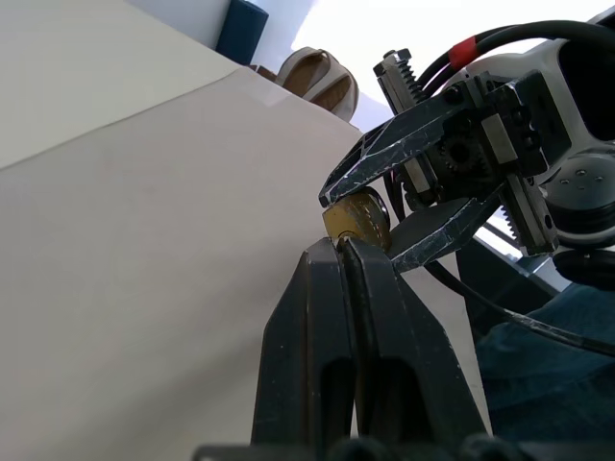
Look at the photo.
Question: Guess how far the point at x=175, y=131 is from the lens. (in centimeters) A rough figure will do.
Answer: 39 cm

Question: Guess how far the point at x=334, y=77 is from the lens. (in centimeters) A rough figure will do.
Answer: 111 cm

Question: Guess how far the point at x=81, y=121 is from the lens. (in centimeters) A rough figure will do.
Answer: 33 cm

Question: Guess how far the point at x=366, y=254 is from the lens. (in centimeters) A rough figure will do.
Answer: 8 cm

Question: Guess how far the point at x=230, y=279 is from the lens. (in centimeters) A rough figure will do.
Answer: 27 cm

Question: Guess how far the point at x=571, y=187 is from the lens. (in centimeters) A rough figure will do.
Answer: 26 cm

